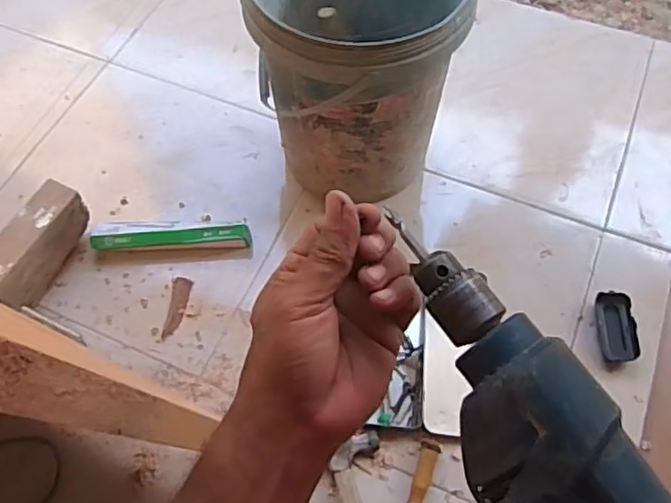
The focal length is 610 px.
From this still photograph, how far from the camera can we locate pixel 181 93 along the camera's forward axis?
118.3 cm

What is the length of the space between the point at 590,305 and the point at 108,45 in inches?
40.94

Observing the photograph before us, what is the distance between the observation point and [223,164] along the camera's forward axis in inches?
43.05

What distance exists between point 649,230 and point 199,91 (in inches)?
33.58

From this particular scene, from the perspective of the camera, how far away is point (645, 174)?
1.07 meters

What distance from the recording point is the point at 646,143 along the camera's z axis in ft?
3.64

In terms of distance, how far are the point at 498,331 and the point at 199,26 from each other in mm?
1177

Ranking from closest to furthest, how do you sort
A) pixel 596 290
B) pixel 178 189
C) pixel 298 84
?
pixel 298 84 < pixel 596 290 < pixel 178 189

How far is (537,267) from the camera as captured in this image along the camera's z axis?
982 mm

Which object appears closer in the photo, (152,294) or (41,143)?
(152,294)

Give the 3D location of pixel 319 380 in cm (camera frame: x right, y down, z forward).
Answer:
(-0.9, 6.9, 32.8)

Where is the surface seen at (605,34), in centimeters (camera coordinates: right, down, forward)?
(55.0, -44.4, 124.9)

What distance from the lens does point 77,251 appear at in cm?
101.7

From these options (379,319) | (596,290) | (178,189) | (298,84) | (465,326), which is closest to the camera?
(465,326)

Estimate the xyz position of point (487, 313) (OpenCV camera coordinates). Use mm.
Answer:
(76, 31, 307)

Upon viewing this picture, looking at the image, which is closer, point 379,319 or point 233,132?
point 379,319

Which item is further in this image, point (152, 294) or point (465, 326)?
point (152, 294)

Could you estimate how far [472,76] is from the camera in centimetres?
120.1

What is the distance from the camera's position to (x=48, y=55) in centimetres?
121.6

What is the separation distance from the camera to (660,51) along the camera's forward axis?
1.22 m

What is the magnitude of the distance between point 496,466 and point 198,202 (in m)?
0.85

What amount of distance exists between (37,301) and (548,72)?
40.20 inches

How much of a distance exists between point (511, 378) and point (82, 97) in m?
1.12
